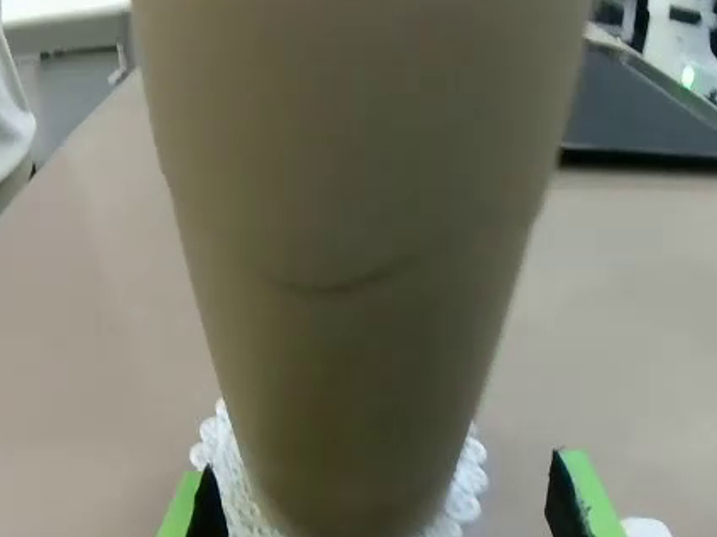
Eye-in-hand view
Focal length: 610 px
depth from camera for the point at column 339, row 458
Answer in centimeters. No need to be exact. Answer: 13cm.
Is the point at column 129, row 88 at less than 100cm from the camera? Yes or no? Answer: Yes.
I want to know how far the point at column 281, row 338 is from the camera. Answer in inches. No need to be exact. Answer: 5in.
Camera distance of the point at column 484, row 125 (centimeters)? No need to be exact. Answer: 9cm.
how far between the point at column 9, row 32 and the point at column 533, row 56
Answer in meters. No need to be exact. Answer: 1.25m.
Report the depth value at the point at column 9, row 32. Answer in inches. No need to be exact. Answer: 40in.
